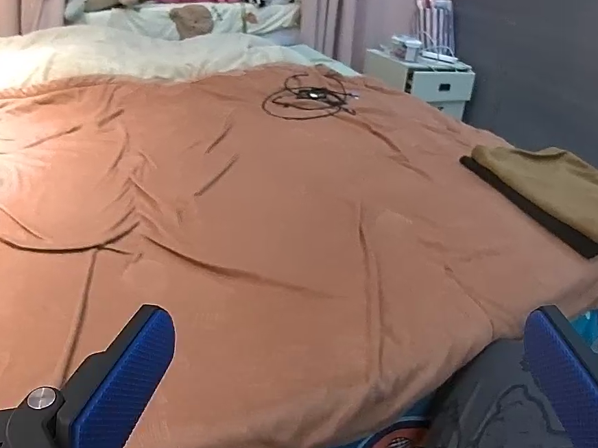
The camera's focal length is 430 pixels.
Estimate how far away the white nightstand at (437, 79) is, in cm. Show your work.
Actual size ≈ 51.8 cm
Edges: (375, 49), (471, 96)
Size in the image = √((471 - 375)² + (96 - 49)²) = 107 px
Depth = focal length × actual size / size in the image = 430 × 51.8 / 107 = 208.2 cm
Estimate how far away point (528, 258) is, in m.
0.57
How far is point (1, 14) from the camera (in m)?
1.19
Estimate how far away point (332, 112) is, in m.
1.07
